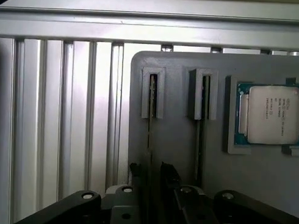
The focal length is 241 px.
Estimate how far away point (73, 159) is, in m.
0.197
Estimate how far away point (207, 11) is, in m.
0.190
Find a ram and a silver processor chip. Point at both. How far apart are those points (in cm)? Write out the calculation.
Ram: pixel (151, 108), depth ≈ 15.9 cm
Silver processor chip: pixel (274, 115), depth ≈ 17.1 cm
Difference in the image plane ≈ 8.9 cm
Depth difference = 17.1 − 15.9 = 1.2 cm
Distance = √(difference in the image plane² + depth difference²) = √(8.9² + 1.2²) = 9.0 cm
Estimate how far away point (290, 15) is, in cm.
18.9
